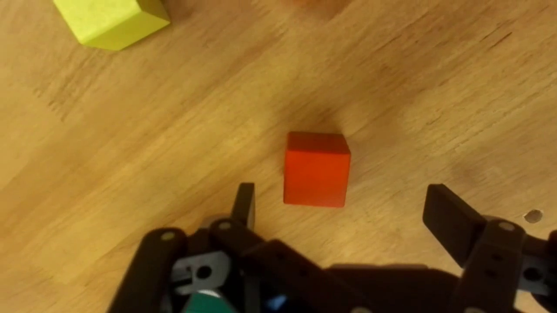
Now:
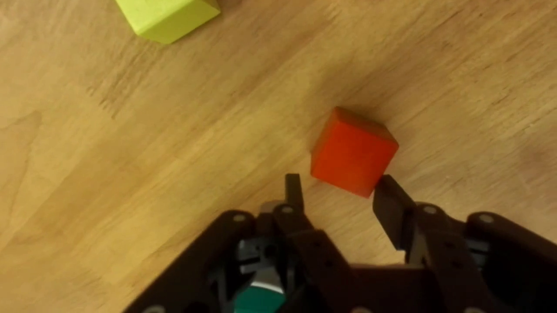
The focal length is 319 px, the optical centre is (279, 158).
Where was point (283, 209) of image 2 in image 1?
[220, 225]
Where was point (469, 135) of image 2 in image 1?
[406, 151]
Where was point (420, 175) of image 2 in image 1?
[362, 186]
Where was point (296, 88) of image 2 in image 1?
[245, 99]
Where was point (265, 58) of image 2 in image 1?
[215, 70]
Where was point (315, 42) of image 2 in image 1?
[263, 57]
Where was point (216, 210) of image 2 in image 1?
[168, 214]
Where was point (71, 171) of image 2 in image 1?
[19, 171]
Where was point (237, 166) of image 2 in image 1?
[189, 172]
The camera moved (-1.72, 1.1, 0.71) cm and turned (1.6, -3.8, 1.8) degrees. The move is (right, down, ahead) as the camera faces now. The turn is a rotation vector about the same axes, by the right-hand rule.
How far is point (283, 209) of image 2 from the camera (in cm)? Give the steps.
Same point in image 1: (220, 225)
Lens distortion: small
With the camera's turn undone = (220, 225) rotated by (-1.6, 3.8, -1.8) degrees = (244, 235)
Disparity in x = 244 - 283 = -39 px
Pixels from centre = 244 - 279 = -35 px
Depth = (focal length * move right - pixels from centre * move ahead) / disparity = (319 * (-1.72) - (-35) * 0.71) / (-39) = (-548.68 - (-24.85)) / (-39) = -523.83 / (-39) = 13.4 cm
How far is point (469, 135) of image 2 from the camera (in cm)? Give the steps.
Same point in image 1: (406, 151)
Lens distortion: small
With the camera's turn undone = (406, 151) rotated by (-1.6, 3.8, -1.8) degrees = (431, 155)
Disparity in x = 431 - 469 = -38 px
Pixels from centre = 431 - 279 = 152 px
Depth = (focal length * move right - pixels from centre * move ahead) / disparity = (319 * (-1.72) - 152 * 0.71) / (-38) = (-548.68 - 107.92) / (-38) = -656.6 / (-38) = 17.3 cm
